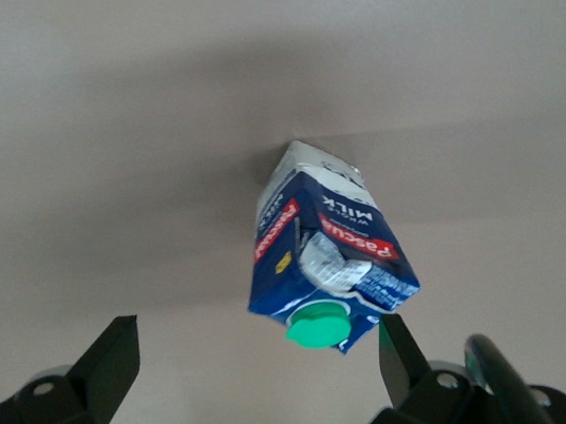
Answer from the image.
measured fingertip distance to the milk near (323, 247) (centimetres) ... 5.3
